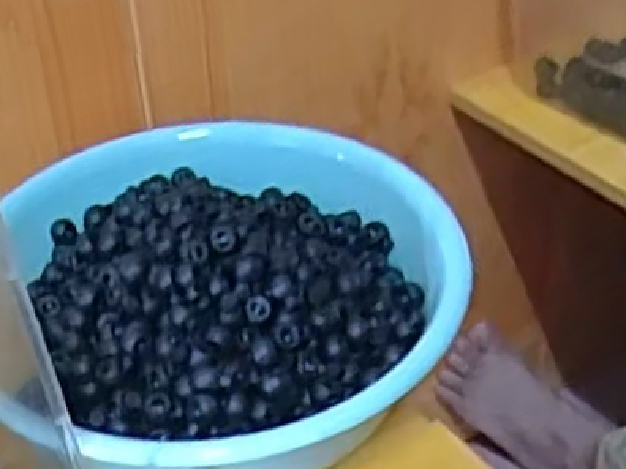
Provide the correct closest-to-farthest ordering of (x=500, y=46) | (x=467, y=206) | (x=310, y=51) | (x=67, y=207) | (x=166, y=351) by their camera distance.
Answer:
(x=166, y=351)
(x=67, y=207)
(x=310, y=51)
(x=500, y=46)
(x=467, y=206)

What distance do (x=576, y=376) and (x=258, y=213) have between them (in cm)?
69.3

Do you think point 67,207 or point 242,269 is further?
point 67,207

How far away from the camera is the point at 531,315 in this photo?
4.005ft

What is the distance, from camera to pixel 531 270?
121.9 centimetres

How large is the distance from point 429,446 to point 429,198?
146 millimetres

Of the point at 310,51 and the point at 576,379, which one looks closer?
the point at 310,51

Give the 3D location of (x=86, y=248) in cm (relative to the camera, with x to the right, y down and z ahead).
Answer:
(-13.8, 0.8, 66.5)

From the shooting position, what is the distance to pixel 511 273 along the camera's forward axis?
1.157 m

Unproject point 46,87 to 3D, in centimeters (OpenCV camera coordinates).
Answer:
(-17.8, -9.9, 73.2)

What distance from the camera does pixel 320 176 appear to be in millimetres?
732

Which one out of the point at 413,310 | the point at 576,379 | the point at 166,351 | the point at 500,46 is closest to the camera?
the point at 166,351

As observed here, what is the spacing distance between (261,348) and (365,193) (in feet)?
0.539

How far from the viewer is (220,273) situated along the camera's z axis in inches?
23.79

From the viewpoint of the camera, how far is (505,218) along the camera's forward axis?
1193mm

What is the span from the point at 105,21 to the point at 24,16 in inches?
2.30

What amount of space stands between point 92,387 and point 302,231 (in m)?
0.162

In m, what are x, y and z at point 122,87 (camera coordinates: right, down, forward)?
(-0.133, -0.103, 0.770)

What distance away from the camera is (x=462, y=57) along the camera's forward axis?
3.059 feet

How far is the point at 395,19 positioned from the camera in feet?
2.866

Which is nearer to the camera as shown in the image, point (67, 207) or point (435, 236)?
point (435, 236)

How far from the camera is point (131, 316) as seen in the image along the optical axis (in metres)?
0.607

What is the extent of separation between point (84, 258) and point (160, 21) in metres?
0.191
